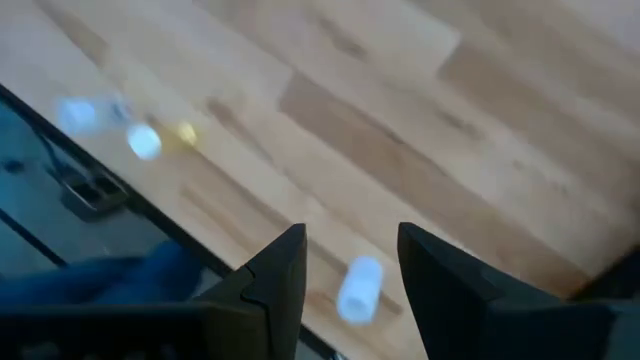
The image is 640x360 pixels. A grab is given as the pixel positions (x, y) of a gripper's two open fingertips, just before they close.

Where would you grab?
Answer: [[323, 286], [401, 291]]

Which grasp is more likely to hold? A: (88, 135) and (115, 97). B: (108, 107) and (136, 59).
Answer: A

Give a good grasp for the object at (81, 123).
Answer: [[84, 94], [115, 133]]

